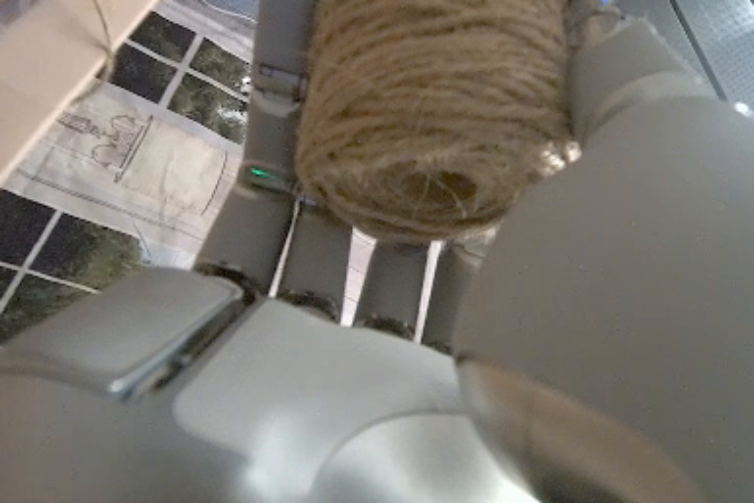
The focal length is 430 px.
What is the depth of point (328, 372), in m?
0.071
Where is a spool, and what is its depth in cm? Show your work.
Position in the image: (443, 34)
Edges: (311, 43), (571, 54)
Size in the image = √((571 - 311)² + (54 - 43)²) = 260 px
Real size ≈ 5.8 cm
Distance = focal length · real size / size in the image = 430 · 5.8 / 260 = 9.6 cm
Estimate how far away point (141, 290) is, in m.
0.072
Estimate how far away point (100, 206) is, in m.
0.535
